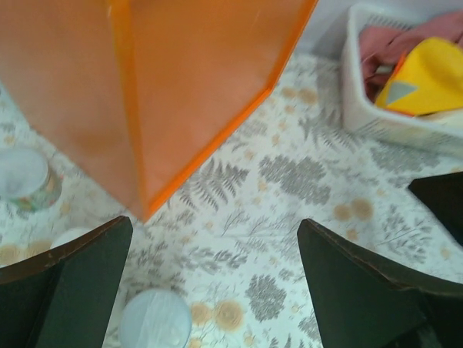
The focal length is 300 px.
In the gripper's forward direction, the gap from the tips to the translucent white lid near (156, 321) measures 0.01 m.
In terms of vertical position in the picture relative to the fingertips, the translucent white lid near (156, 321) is further down.
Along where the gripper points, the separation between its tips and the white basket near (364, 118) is 0.32 m.
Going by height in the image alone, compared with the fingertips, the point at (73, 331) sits lower.
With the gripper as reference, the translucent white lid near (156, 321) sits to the left.
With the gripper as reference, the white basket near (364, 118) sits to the right.
